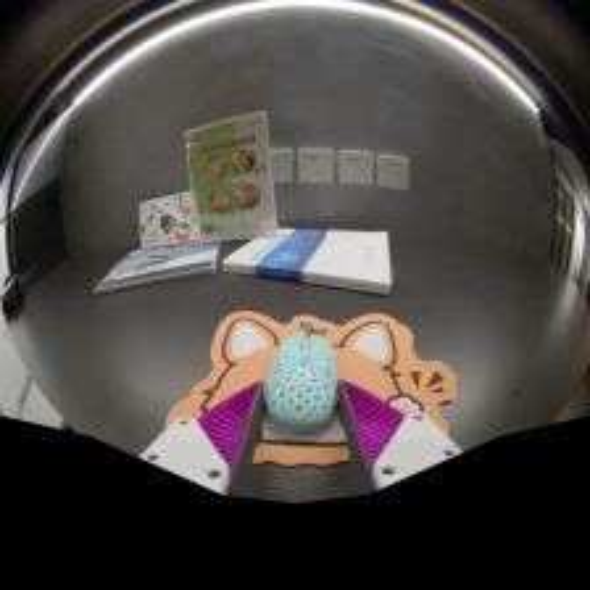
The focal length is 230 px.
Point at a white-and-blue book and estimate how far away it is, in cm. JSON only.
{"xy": [354, 262], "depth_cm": 39.4}
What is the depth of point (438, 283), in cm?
37.0
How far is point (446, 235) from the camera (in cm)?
56.9
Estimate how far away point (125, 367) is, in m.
0.210
